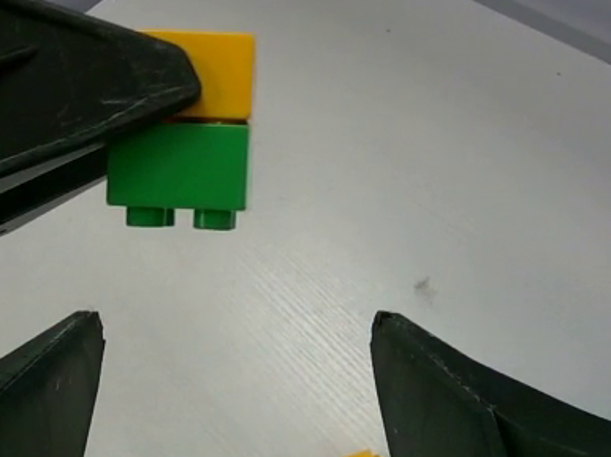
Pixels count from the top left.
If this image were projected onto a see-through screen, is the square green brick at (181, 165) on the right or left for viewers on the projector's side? Left
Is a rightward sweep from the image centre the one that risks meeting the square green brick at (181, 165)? No
